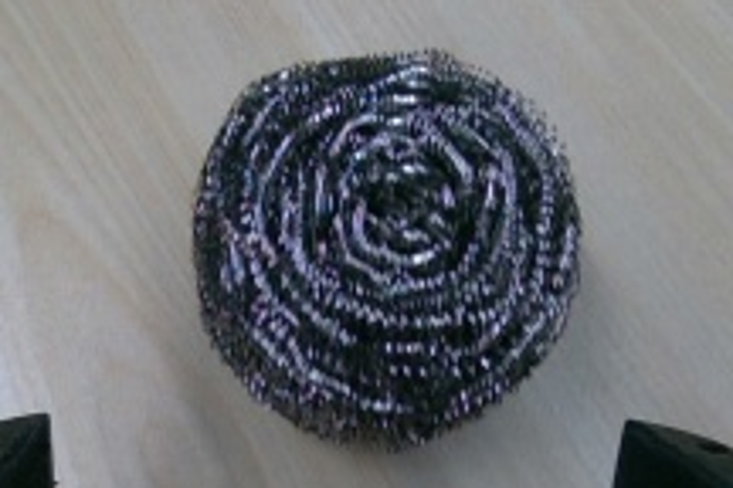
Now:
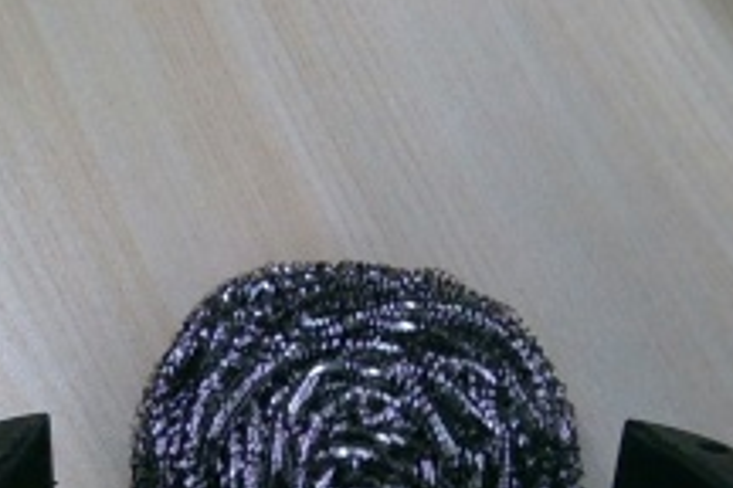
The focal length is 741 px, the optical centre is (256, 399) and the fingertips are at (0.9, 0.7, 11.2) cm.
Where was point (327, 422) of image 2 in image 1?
[360, 163]
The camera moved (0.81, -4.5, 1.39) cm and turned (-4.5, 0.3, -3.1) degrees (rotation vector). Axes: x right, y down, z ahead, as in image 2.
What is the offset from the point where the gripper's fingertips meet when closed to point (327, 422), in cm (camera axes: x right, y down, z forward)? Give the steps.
Match in image 1: (360, 163)
Lens distortion: small
With the camera's turn undone = (360, 163) rotated by (4.5, -0.3, 3.1) degrees = (374, 103)
Disparity in y = 103 − 422 = -319 px
Pixels from centre = 103 − 399 = -296 px
Depth = (focal length × move down − pixels from centre × move ahead) ÷ disparity = (741 × (-4.5) − (-296) × 1.39) ÷ (-319) = (-3334.5 − (-411.44)) ÷ (-319) = -2923.06 ÷ (-319) = 9.2 cm
Right of the camera = (x − centre x) × depth ÷ focal length = (327 − 256) × 9.2 ÷ 741 = 0.9 cm
Down from the camera = (y − centre y) × depth ÷ focal length = (422 − 399) × 9.2 ÷ 741 = 0.3 cm
Offset = (right, down, depth) − fingertips = (0.9, 0.3, 9.2) − (0.9, 0.7, 11.2) = (0.0, -0.4, -2.0) cm
Between the fingers? yes
